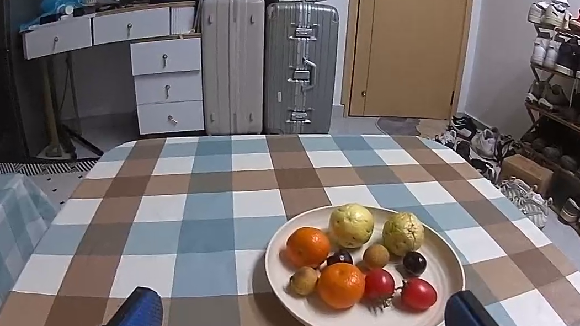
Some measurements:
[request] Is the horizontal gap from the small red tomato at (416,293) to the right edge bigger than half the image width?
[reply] no
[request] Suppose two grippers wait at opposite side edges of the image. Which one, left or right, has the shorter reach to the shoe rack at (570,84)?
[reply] right
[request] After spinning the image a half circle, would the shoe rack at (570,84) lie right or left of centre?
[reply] left
